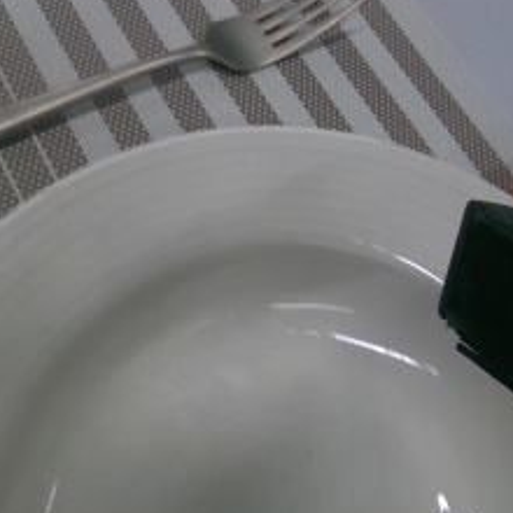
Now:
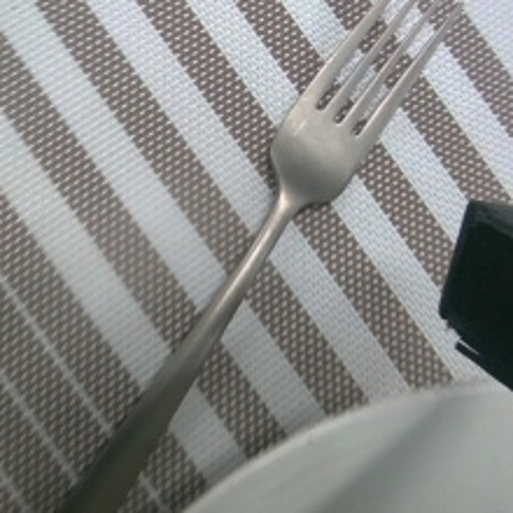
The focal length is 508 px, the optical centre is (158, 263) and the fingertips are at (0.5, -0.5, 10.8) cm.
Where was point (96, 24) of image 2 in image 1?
out of view
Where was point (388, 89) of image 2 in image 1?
[310, 26]
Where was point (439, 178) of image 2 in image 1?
[345, 87]
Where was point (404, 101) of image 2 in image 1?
[322, 36]
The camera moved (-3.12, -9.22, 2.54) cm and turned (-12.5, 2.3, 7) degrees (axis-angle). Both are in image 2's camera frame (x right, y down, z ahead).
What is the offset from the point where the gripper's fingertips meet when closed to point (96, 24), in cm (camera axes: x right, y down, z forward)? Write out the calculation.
In image 1: out of view, so can't triangulate
Depth by eye ≈ 12.7 cm
Right of the camera = (x − centre x) × depth / focal length = (96 − 158) × 12.7 / 508 = -1.6 cm
Down from the camera = (y − centre y) × depth / focal length = (24 − 263) × 12.7 / 508 = -6.0 cm
From the fingertips = (right, down, depth) − fingertips = (-1.6, -6.0, 12.7) − (0.5, -0.5, 10.8) = (-2.1, -5.5, 1.9) cm
Between the fingers? no
